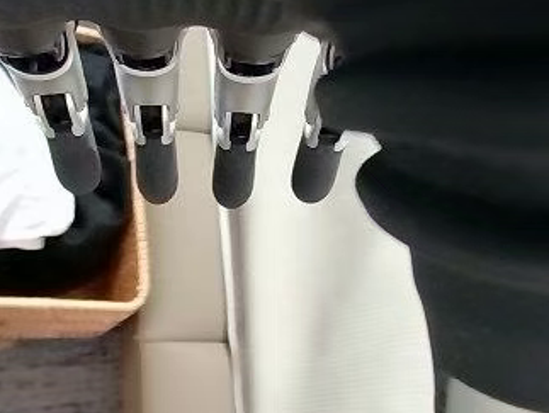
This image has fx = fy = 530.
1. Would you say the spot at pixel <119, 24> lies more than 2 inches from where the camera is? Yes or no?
yes
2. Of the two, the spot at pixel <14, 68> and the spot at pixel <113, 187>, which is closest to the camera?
the spot at pixel <14, 68>
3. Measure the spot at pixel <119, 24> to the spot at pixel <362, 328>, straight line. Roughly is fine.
about 12 inches
